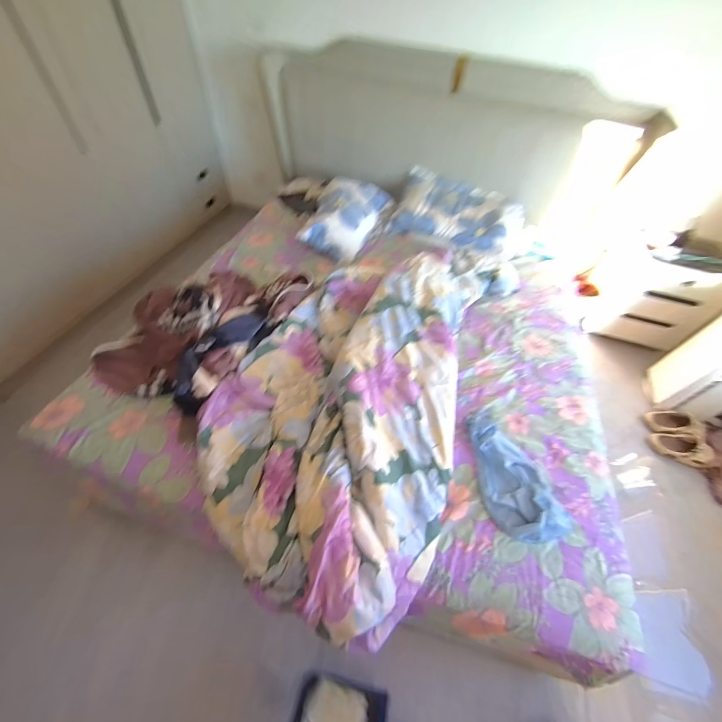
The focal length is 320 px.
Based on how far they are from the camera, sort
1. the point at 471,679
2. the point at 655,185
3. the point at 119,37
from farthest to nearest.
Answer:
the point at 655,185 > the point at 119,37 > the point at 471,679

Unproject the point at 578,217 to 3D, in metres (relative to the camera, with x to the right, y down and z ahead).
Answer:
(1.171, -0.772, 1.728)

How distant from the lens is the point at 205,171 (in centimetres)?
211.5

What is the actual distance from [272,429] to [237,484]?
0.554ft

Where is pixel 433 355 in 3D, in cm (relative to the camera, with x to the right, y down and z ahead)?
(24.3, -1.8, 108.2)

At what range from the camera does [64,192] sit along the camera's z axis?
1461 mm

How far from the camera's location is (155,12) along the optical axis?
1.54 metres

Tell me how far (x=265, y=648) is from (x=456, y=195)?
209.4cm

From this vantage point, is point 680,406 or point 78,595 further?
point 680,406

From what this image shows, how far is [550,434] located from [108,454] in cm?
133.7

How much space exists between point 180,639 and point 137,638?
0.15 m

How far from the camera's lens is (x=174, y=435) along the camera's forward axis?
3.140ft

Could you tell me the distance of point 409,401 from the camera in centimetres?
99.6

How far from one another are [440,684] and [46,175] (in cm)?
244.6

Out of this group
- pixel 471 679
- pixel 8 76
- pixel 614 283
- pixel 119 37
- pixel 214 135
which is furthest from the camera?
pixel 214 135

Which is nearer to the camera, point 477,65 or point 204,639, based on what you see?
point 204,639

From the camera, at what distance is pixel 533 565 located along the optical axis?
80.4 centimetres

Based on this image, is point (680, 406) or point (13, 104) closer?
point (13, 104)

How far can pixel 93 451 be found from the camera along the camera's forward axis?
92.7 centimetres

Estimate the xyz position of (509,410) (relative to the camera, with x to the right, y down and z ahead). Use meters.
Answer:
(0.508, 0.169, 1.101)

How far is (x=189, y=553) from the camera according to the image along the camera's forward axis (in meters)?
1.21

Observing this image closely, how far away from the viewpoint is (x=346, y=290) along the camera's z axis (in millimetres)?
1278

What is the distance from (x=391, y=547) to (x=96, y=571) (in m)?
1.21
